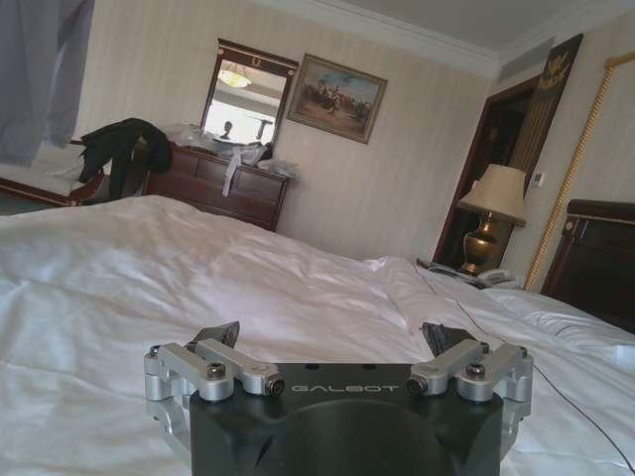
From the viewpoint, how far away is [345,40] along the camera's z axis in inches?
140.20

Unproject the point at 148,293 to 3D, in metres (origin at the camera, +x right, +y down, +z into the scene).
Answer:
(-0.308, 0.098, 0.722)

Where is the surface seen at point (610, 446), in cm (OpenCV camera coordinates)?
(40.8, 28.3, 52.8)

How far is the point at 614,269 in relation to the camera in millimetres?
1691

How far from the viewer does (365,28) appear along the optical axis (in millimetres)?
3548

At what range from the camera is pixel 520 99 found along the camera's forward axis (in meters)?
3.180

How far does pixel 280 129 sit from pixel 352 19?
1.196 m

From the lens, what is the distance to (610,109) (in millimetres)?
2049

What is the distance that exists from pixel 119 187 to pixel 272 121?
1.479 meters

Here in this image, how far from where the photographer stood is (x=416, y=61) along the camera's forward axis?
3601 millimetres

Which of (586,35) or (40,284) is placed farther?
(586,35)

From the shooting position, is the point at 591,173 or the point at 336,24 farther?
the point at 336,24

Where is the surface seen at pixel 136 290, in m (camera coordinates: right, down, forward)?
(-0.328, 0.092, 0.717)

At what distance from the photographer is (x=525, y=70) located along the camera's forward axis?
3.074m

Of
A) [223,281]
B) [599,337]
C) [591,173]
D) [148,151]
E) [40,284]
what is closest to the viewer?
[40,284]

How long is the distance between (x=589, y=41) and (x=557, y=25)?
51.7 cm

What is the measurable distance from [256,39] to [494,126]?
233.5 centimetres

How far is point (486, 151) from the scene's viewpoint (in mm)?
3605

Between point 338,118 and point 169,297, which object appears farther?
point 338,118

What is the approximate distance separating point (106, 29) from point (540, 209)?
12.721ft

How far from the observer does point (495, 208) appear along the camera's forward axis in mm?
2358

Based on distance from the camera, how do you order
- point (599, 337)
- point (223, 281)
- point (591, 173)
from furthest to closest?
point (591, 173) > point (599, 337) > point (223, 281)

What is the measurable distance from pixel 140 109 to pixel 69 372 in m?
3.704
